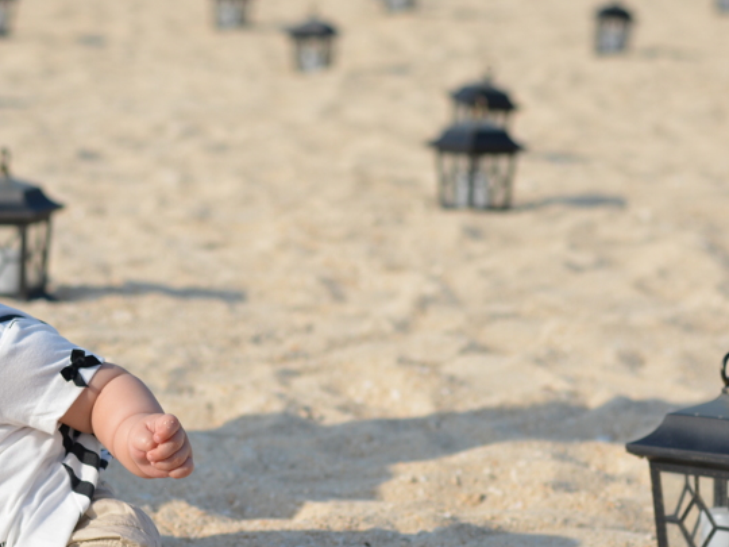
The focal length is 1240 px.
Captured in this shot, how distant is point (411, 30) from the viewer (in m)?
12.0

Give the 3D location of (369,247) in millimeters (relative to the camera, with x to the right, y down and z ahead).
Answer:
(20, -114, 5626)

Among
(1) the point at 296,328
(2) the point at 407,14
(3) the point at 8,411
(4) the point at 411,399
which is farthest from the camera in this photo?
(2) the point at 407,14

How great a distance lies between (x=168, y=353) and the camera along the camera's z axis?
4149 millimetres

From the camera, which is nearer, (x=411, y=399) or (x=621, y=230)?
(x=411, y=399)

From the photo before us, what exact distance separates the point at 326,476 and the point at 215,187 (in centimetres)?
345

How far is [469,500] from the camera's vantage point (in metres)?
3.18

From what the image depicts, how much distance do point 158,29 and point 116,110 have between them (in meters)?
3.50

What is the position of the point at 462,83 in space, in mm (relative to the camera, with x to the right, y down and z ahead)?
(751, -1462, 9712)

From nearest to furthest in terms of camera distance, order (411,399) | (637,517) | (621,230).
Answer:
(637,517) < (411,399) < (621,230)

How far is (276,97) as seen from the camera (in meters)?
8.98

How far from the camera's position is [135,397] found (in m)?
2.23

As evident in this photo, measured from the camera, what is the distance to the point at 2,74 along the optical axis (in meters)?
9.37

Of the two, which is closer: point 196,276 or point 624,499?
point 624,499

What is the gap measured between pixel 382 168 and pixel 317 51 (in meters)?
3.11

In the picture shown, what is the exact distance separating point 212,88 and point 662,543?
700 centimetres

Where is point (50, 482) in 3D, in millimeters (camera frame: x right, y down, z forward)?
(-597, 398, 2328)

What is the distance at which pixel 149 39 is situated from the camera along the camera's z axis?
11.1m

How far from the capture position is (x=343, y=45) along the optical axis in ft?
36.4

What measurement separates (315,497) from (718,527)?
102 centimetres

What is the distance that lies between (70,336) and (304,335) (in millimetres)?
826

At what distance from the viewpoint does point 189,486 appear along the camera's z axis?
319 cm

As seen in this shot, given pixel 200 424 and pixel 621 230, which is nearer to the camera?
pixel 200 424
